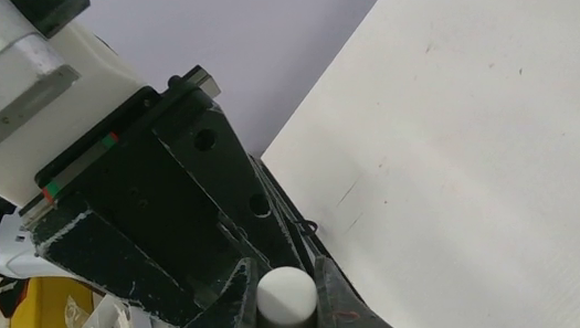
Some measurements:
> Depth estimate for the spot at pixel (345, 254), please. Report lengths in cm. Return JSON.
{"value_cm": 52.4}
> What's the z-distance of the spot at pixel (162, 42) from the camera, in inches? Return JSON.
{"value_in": 26.2}
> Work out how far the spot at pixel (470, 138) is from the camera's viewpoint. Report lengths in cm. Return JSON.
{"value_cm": 47.3}
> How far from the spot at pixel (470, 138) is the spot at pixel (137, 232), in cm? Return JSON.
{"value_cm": 38.5}
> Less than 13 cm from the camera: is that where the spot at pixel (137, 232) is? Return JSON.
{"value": false}
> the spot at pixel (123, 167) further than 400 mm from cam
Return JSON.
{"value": false}
